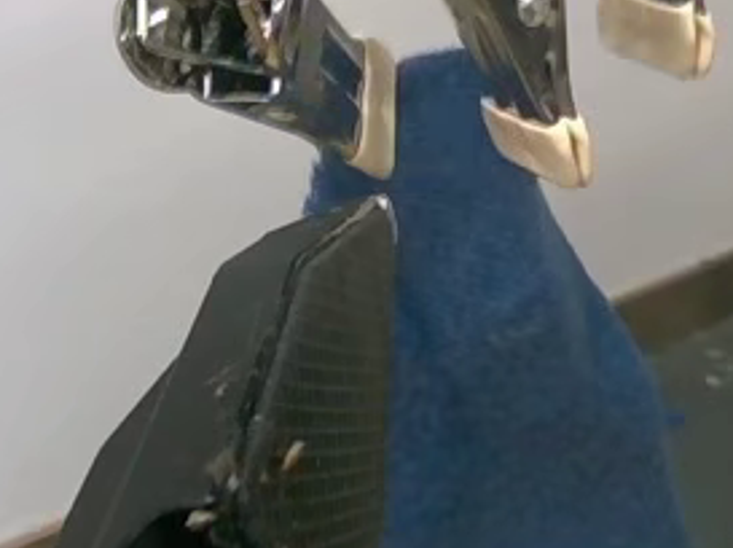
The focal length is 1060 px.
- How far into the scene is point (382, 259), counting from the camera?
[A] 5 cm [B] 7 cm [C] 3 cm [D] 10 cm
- D
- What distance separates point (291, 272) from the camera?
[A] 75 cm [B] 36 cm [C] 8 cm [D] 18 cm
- C
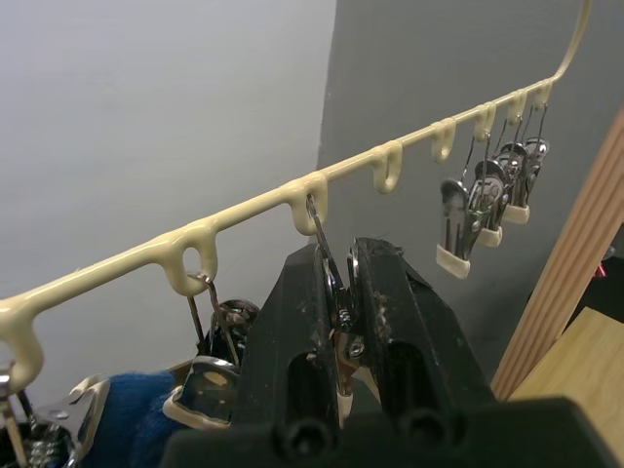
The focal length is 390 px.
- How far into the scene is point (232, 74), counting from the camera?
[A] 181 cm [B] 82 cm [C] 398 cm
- B
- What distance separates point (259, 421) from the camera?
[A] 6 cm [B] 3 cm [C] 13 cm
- A
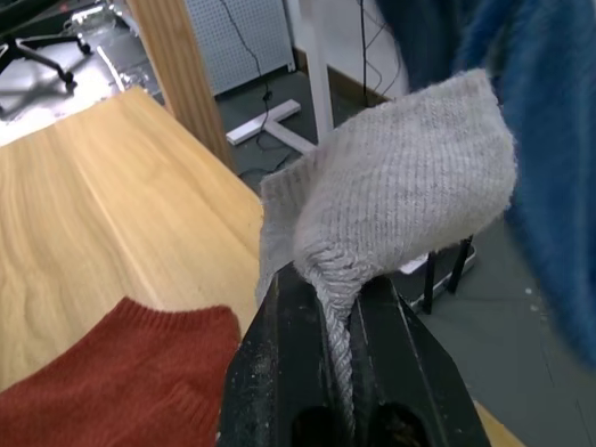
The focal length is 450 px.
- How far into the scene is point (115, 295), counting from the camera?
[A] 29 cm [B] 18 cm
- A
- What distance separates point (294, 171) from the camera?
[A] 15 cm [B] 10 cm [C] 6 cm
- B
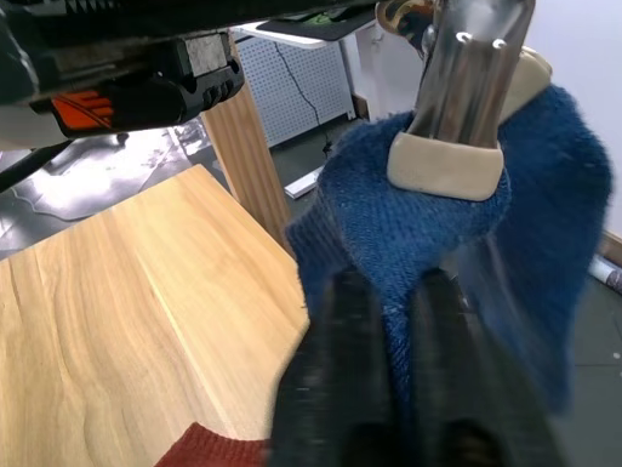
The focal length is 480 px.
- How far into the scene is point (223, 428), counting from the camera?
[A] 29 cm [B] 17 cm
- A
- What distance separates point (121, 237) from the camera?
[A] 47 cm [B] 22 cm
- A
